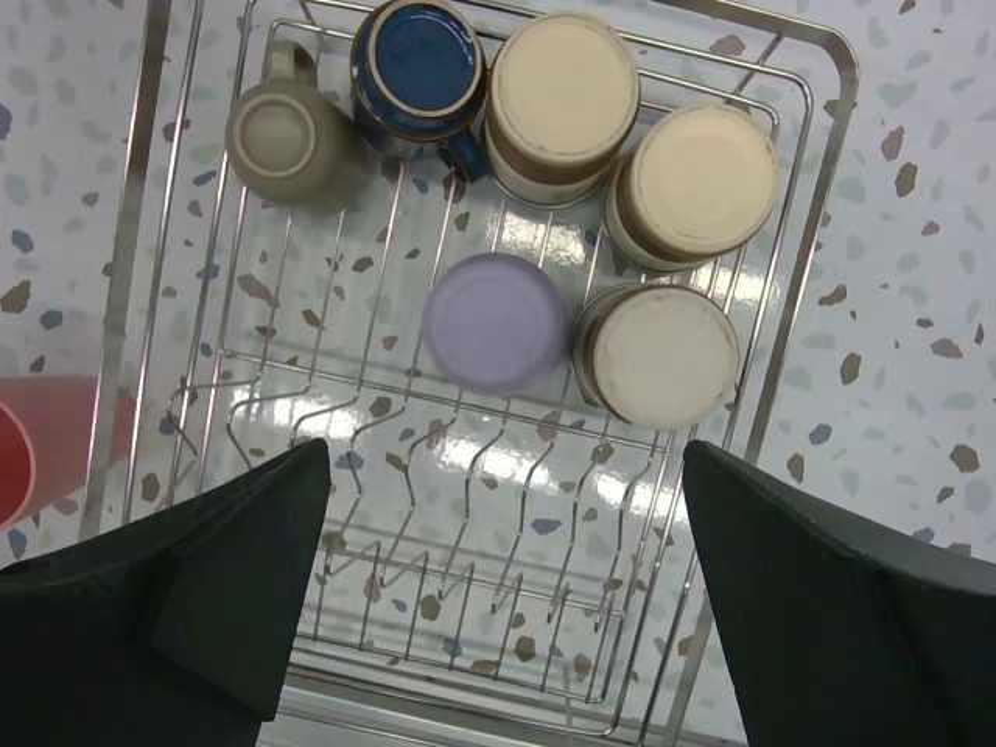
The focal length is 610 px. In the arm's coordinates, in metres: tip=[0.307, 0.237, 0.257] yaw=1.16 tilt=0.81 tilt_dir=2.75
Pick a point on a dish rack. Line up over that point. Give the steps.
Dish rack: at (506, 584)
Where the gripper would land: (520, 386)
Gap right in the image ≈ -0.011 m
Gap up in the image ≈ -0.133 m
Image right, in the arm's axes = (cos(yaw), sin(yaw)) = (cos(1.16), sin(1.16)) = (0.399, 0.917)
Image up, in the arm's axes = (-sin(yaw), cos(yaw)) = (-0.917, 0.399)
Move = gap right × image right + gap up × image up = -0.011 × (0.399, 0.917) + (-0.133) × (-0.917, 0.399) = (0.118, -0.063) m
Target = tip + move = (0.307, 0.237) + (0.118, -0.063) = (0.425, 0.174) m
Length of the move = √(0.118² + (-0.063)²) = 0.134 m
Lined up to begin with (within 0.02 m)? 0.134 ≥ 0.02, so no
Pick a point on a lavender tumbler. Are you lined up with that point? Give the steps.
Lavender tumbler: at (495, 315)
Where the gripper would land: (520, 386)
Gap right in the image ≈ -0.008 m
Gap up in the image ≈ 0.039 m
Image right, in the arm's axes = (cos(yaw), sin(yaw)) = (cos(1.16), sin(1.16)) = (0.399, 0.917)
Image up, in the arm's axes = (-sin(yaw), cos(yaw)) = (-0.917, 0.399)
Move = gap right × image right + gap up × image up = -0.008 × (0.399, 0.917) + 0.039 × (-0.917, 0.399) = (-0.039, 0.008) m
Target = tip + move = (0.307, 0.237) + (-0.039, 0.008) = (0.268, 0.245) m
Length of the move = √((-0.039)² + 0.008²) = 0.040 m
Lined up (within 0.02 m)? 0.040 ≥ 0.02, so no
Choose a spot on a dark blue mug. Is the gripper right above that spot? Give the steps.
Dark blue mug: at (420, 66)
Where the gripper would land: (520, 386)
Gap right in the image ≈ -0.042 m
Gap up in the image ≈ 0.150 m
Image right, in the arm's axes = (cos(yaw), sin(yaw)) = (cos(1.16), sin(1.16)) = (0.399, 0.917)
Image up, in the arm's axes = (-sin(yaw), cos(yaw)) = (-0.917, 0.399)
Move = gap right × image right + gap up × image up = -0.042 × (0.399, 0.917) + 0.150 × (-0.917, 0.399) = (-0.154, 0.021) m
Target = tip + move = (0.307, 0.237) + (-0.154, 0.021) = (0.153, 0.258) m
Length of the move = √((-0.154)² + 0.021²) = 0.155 m
Lined up (within 0.02 m)? 0.155 ≥ 0.02, so no
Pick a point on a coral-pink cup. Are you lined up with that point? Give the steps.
Coral-pink cup: at (47, 411)
Where the gripper would land: (520, 386)
Gap right in the image ≈ -0.244 m
Gap up in the image ≈ -0.006 m
Image right, in the arm's axes = (cos(yaw), sin(yaw)) = (cos(1.16), sin(1.16)) = (0.399, 0.917)
Image up, in the arm's axes = (-sin(yaw), cos(yaw)) = (-0.917, 0.399)
Move = gap right × image right + gap up × image up = -0.244 × (0.399, 0.917) + (-0.006) × (-0.917, 0.399) = (-0.092, -0.226) m
Target = tip + move = (0.307, 0.237) + (-0.092, -0.226) = (0.215, 0.011) m
Length of the move = √((-0.092)² + (-0.226)²) = 0.244 m
Lined up (within 0.02 m)? 0.244 ≥ 0.02, so no
